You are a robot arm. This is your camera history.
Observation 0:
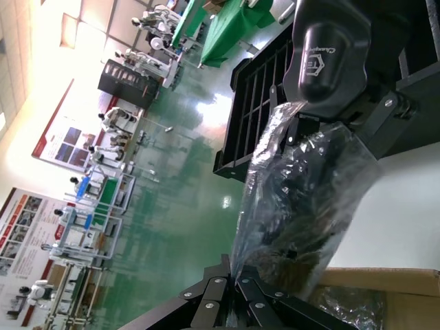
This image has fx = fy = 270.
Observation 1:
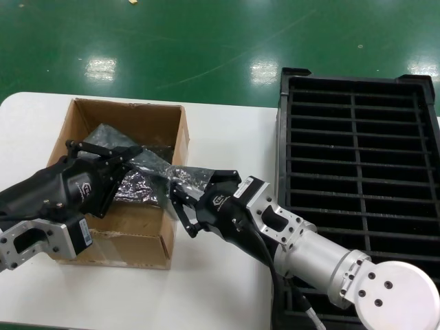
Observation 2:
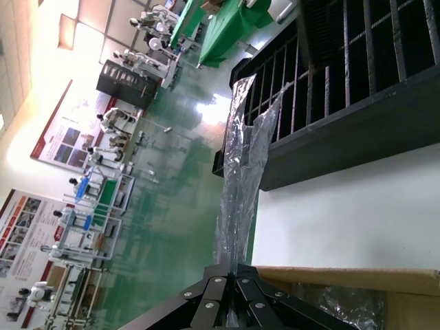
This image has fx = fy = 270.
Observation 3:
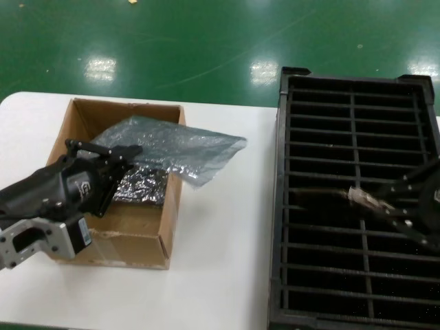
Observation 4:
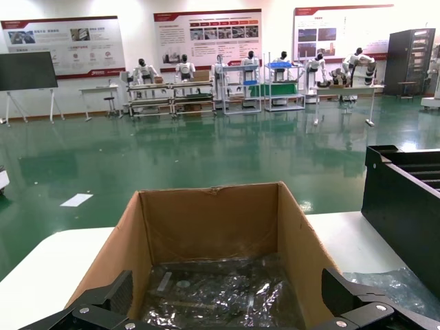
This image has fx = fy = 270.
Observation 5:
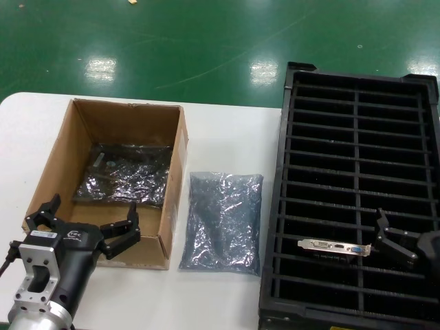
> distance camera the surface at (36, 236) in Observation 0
roughly 5.98 metres
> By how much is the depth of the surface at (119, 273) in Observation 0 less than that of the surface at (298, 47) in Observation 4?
1.42 metres
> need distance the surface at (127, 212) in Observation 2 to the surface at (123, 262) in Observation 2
roughly 1.41 metres
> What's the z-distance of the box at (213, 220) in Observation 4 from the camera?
roughly 0.46 metres
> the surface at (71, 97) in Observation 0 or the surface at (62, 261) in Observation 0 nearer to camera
the surface at (62, 261) in Observation 0
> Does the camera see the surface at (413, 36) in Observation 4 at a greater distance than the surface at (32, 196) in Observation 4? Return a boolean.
true
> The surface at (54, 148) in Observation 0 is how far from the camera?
roughly 6.63 metres
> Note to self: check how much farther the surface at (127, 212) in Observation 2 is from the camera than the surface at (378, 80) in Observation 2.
roughly 5.75 metres
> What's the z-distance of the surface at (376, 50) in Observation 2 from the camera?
roughly 0.41 metres
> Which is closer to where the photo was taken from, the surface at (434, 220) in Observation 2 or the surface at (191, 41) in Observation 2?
the surface at (434, 220) in Observation 2
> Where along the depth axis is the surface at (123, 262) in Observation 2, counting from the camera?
roughly 4.97 metres
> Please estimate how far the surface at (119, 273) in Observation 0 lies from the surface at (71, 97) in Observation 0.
roughly 4.73 metres
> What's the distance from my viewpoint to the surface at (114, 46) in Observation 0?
roughly 7.09 metres
